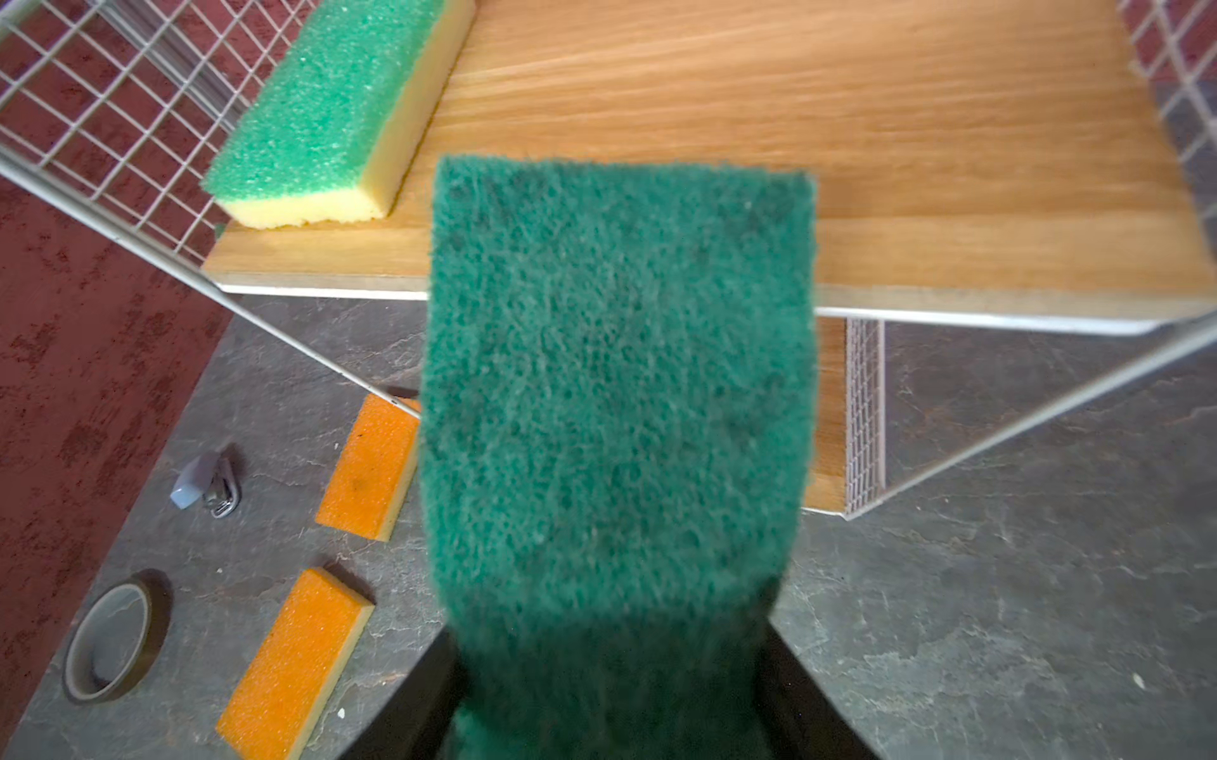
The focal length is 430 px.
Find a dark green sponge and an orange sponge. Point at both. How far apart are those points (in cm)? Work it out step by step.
Dark green sponge: at (618, 375), depth ≈ 6.9 cm
Orange sponge: at (378, 463), depth ≈ 38.4 cm
Difference across the image ≈ 21.7 cm
Depth difference = 38.4 - 6.9 = 31.5 cm
Straight-line distance = √(difference across the image² + depth difference²) = √(21.7² + 31.5²) = 38.3 cm
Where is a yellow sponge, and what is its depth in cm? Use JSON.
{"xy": [281, 695], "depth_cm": 32.4}
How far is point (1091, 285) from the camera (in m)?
0.08
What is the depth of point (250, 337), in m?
0.52
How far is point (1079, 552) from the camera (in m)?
0.26
